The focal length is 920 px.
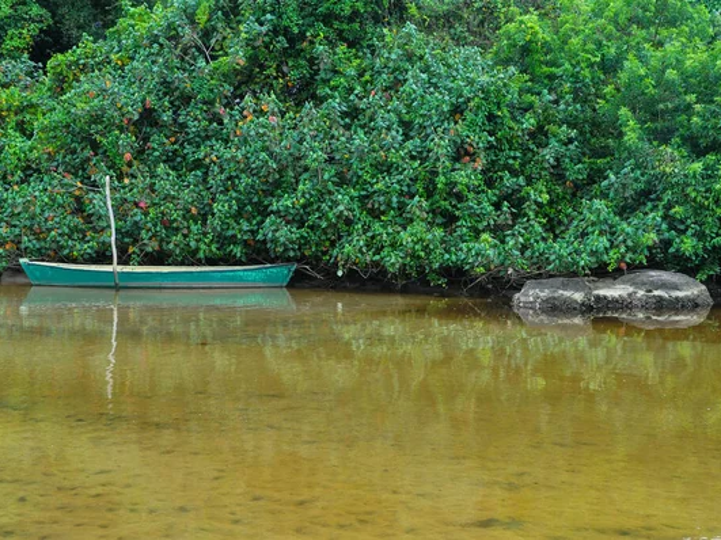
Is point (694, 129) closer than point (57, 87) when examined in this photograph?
Yes

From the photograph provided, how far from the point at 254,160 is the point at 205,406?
26.2 feet

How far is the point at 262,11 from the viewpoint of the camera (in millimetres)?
15978

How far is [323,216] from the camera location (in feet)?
46.9

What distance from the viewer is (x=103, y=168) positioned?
15.4 m

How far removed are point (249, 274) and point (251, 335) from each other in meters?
4.38

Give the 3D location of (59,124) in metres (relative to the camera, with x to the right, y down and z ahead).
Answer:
(-5.11, -2.47, 15.61)

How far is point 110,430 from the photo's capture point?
6400 millimetres

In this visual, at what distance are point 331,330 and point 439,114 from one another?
4.94 m

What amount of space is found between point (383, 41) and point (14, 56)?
10789 mm

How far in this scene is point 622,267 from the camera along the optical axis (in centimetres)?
1326

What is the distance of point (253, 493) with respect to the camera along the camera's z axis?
514cm

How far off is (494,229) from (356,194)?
7.19 feet

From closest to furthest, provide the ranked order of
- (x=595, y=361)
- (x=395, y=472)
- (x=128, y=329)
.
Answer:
1. (x=395, y=472)
2. (x=595, y=361)
3. (x=128, y=329)

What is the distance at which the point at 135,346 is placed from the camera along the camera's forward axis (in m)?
9.67

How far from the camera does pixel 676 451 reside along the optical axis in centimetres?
600

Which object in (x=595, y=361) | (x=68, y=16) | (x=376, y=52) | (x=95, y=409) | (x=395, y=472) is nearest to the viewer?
(x=395, y=472)

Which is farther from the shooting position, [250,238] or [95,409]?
[250,238]

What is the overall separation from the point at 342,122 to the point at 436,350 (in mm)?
6502

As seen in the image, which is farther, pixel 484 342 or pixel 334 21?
pixel 334 21

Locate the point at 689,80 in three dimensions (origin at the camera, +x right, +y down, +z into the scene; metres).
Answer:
(4.72, -2.72, 13.24)

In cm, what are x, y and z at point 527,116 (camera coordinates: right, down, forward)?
(260, -240, 1434)

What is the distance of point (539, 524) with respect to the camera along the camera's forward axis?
469cm
